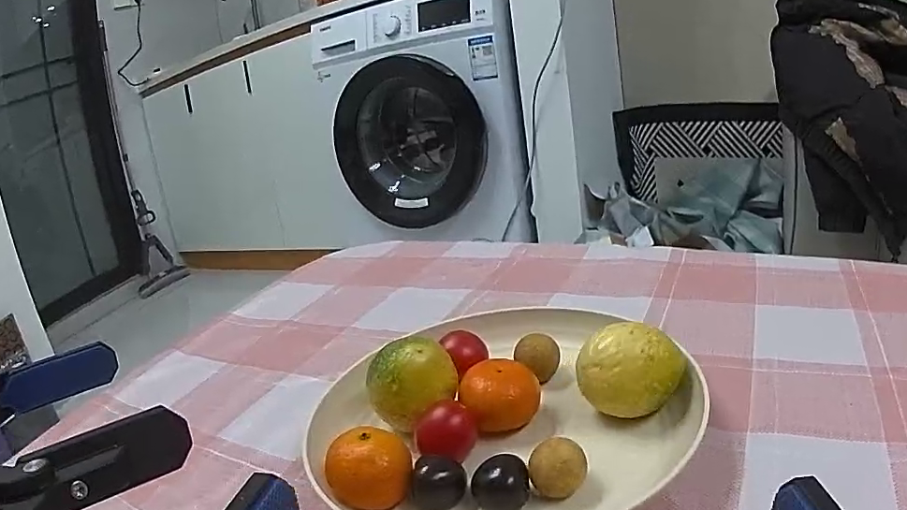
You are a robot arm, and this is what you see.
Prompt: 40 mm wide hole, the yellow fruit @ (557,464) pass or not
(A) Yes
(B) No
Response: A

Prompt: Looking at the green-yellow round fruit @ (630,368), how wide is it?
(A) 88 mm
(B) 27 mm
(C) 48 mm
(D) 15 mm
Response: C

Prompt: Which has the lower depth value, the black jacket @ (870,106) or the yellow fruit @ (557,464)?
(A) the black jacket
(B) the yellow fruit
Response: B

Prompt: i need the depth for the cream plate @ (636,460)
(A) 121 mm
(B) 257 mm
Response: B

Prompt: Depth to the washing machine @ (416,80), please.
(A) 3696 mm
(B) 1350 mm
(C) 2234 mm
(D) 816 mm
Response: B

